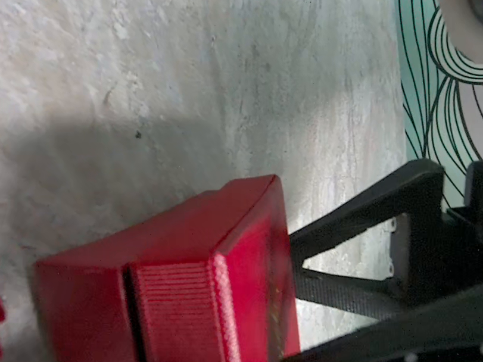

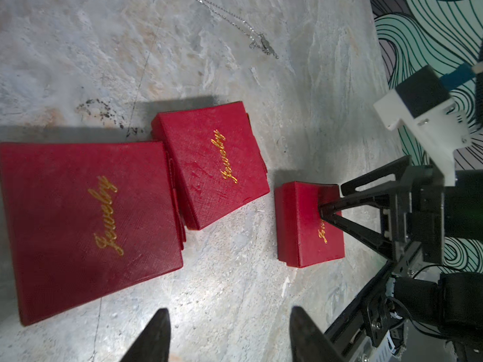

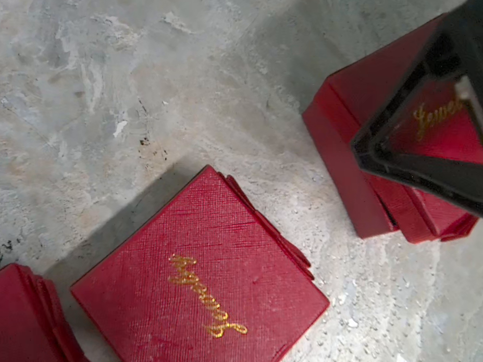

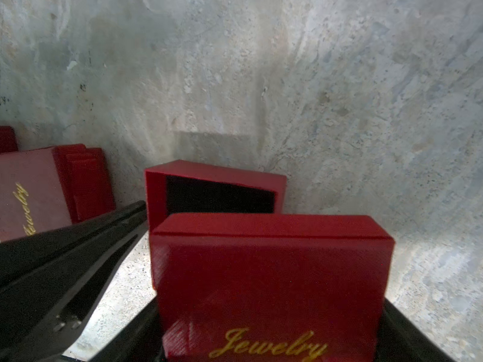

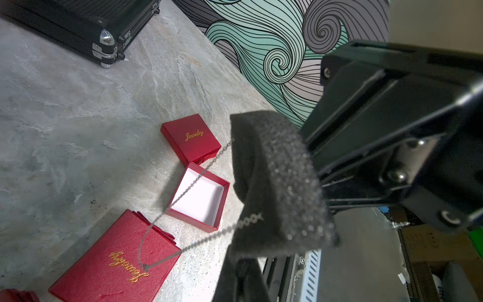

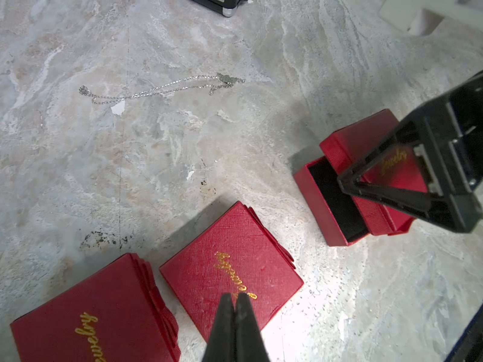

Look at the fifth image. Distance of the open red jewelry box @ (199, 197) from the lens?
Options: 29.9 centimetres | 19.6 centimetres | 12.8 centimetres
29.9 centimetres
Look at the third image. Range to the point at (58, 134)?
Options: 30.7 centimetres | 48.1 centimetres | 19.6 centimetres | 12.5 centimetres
19.6 centimetres
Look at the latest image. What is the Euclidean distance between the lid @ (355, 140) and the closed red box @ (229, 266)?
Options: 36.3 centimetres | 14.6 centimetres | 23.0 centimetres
14.6 centimetres
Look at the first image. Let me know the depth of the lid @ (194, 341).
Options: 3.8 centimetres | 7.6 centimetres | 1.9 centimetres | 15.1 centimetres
7.6 centimetres
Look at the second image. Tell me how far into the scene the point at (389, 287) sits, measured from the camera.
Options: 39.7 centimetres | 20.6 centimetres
39.7 centimetres
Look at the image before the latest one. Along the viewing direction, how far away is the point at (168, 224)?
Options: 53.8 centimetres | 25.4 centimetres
25.4 centimetres
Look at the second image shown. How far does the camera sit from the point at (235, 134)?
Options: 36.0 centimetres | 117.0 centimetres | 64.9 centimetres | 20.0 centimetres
20.0 centimetres
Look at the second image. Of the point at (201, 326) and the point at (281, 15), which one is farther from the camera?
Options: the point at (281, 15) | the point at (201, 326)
the point at (281, 15)
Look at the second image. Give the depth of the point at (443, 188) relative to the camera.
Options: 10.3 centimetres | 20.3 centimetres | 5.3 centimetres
20.3 centimetres
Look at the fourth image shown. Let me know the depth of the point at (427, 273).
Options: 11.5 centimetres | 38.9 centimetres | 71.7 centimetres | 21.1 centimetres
11.5 centimetres
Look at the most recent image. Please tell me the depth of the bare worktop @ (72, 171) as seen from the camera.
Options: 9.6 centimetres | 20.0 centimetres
20.0 centimetres
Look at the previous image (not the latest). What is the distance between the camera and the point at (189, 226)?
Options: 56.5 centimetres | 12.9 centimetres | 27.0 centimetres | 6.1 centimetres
27.0 centimetres
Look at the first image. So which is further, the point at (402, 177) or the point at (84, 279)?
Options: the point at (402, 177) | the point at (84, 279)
the point at (402, 177)
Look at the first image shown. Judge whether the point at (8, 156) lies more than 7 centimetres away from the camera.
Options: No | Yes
Yes
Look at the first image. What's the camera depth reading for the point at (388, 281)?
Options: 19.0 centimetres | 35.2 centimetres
19.0 centimetres
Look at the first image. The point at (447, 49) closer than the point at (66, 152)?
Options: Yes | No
No
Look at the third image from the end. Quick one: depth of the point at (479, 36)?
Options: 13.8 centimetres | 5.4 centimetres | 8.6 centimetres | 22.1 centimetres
8.6 centimetres
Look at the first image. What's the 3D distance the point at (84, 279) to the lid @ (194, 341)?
2.8 centimetres.
